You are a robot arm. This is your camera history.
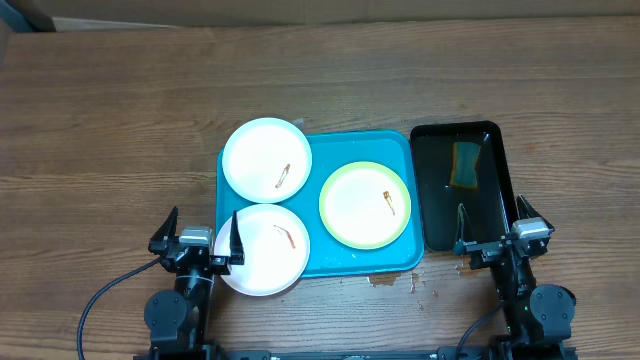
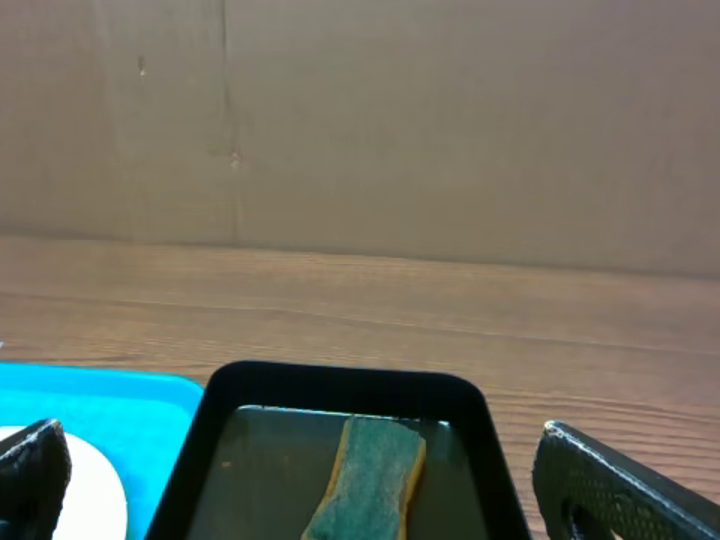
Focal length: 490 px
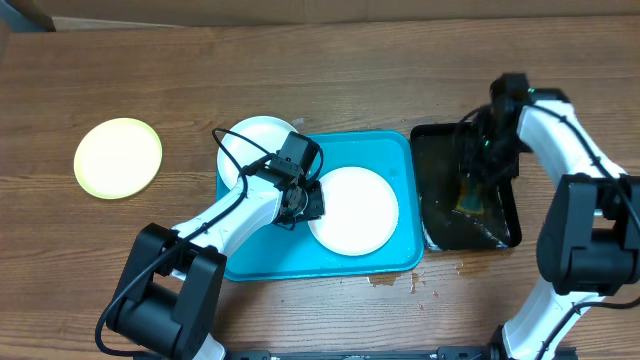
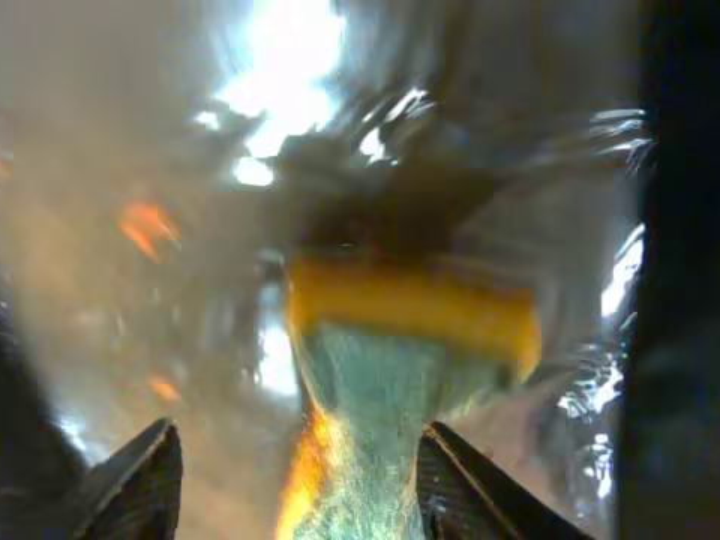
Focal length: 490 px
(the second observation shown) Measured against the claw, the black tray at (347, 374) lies right.
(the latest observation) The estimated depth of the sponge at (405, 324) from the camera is 4.1 inches.
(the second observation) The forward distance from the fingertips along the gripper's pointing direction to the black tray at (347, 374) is 8.4 inches.
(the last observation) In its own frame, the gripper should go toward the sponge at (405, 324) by 0.9 inches to the right and 0.7 inches up.
